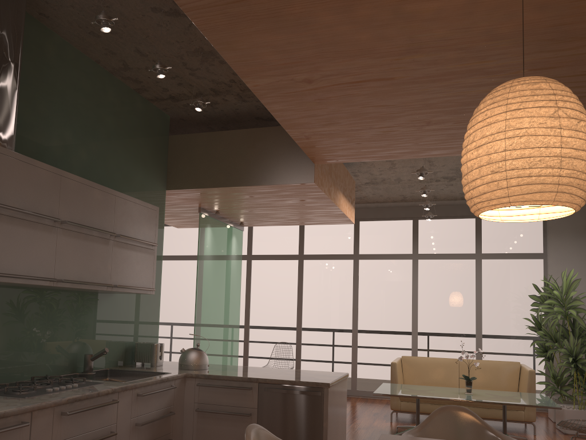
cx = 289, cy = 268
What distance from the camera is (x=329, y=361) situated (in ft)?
29.4

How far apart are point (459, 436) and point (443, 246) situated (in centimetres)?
586

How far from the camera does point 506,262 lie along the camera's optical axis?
823cm

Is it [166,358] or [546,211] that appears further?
[166,358]

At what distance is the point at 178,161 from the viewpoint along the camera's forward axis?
5.14 meters

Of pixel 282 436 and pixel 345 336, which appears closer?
pixel 282 436

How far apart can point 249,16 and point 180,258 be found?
7937mm

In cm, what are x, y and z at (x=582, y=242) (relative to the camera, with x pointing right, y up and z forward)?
(460, 42, 793)

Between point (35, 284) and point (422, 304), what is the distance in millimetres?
6722

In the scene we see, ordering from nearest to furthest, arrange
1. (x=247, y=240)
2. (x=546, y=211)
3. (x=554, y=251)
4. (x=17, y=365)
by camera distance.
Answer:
(x=546, y=211) < (x=17, y=365) < (x=554, y=251) < (x=247, y=240)

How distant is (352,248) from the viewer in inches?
355

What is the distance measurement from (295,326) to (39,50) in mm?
6473

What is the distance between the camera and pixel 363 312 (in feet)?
29.0

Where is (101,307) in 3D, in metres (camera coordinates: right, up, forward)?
(-1.56, -0.32, 4.19)

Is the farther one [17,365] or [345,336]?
[345,336]

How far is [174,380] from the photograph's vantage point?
12.9ft

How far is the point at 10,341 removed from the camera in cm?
332

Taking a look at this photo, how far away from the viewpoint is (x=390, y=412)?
747cm

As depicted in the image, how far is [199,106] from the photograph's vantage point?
12.7ft

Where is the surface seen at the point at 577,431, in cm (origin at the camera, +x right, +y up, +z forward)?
(259, -146, 453)

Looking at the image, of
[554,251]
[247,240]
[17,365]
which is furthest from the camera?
[247,240]

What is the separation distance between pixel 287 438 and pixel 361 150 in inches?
94.8

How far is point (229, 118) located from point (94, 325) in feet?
8.23
